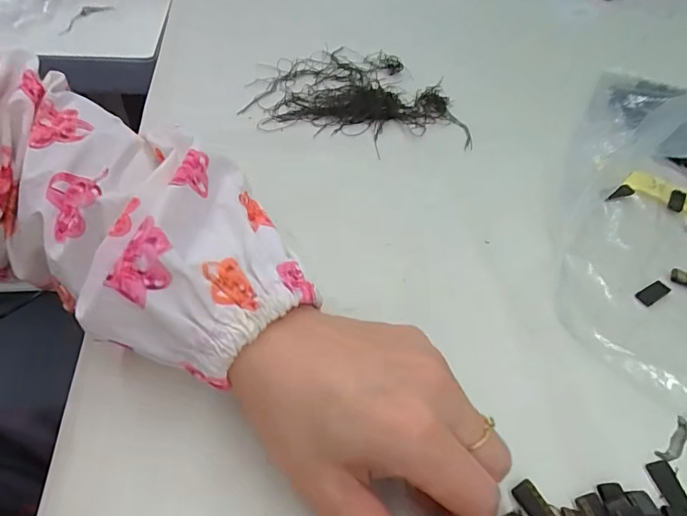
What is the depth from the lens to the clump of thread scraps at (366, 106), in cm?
39.8
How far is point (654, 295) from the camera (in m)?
0.282
